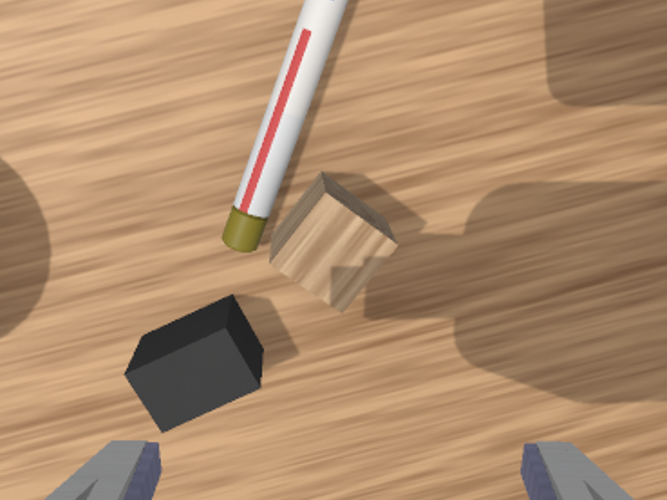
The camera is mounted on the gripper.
Question: Estimate the camera's range to the block at (196, 363). Use centimetres.
Answer: ~17.3 cm.

Question: Which is nearest the camera out of the spot at pixel (241, 488) and the pen at (308, 51)?
Answer: The pen at (308, 51).

Question: Find which of the spot at pixel (194, 473) and the spot at pixel (431, 22) lies farther from the camera.
Answer: The spot at pixel (194, 473).

Question: In this picture, how far from the camera is the cube at (331, 242) (centimetres)?
Answer: ~16.3 cm.

